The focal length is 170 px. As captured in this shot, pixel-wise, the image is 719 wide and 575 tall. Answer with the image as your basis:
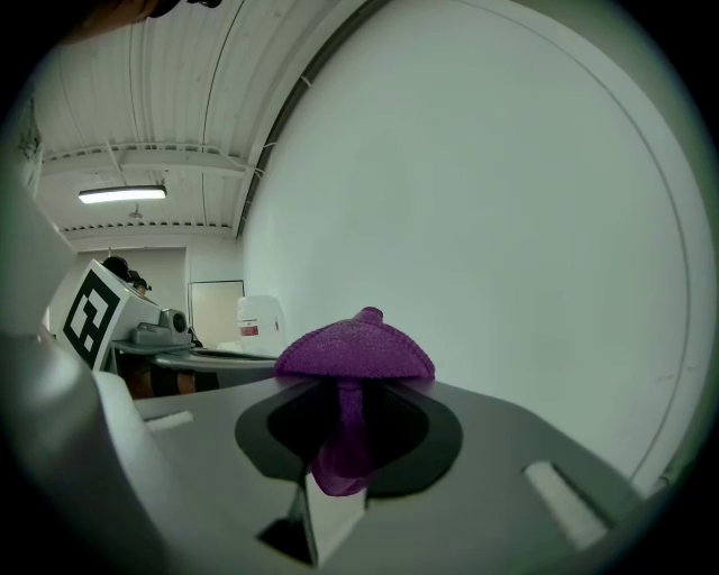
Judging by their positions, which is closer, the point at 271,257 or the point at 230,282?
the point at 271,257

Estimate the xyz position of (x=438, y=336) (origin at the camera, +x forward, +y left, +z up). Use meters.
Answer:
(0.327, -0.164, -0.107)

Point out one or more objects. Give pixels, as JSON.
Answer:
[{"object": "cloth", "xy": [355, 352]}]

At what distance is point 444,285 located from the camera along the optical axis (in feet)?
1.036

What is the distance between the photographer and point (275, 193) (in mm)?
1131

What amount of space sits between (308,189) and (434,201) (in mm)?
632

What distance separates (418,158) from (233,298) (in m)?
3.333

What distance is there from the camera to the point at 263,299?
106.3 cm

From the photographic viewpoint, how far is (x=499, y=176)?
0.217m

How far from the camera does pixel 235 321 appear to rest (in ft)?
8.248

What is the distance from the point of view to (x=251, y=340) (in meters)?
0.959

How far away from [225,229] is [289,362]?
12.934 ft

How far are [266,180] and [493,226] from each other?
6.099 ft

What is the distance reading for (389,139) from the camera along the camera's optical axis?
0.377 meters

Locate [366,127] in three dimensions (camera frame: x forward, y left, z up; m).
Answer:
(0.430, -0.023, 0.509)

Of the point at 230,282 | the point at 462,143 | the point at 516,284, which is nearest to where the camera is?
the point at 516,284

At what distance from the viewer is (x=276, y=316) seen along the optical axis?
1115mm

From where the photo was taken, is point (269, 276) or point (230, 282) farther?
point (230, 282)
